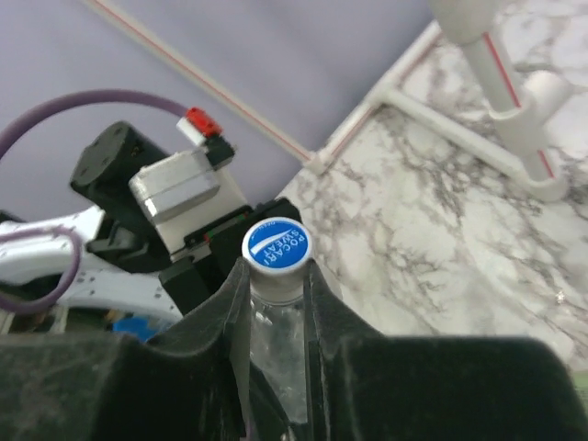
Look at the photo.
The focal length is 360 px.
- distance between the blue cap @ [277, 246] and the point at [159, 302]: 17.2 inches.
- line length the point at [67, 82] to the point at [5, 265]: 12.8 inches.
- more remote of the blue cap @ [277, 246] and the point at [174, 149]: The point at [174, 149].
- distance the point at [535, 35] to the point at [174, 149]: 24.8 inches.
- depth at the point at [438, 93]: 23.6 inches.
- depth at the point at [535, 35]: 20.3 inches.
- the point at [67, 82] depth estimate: 22.7 inches.
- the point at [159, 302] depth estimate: 20.6 inches.
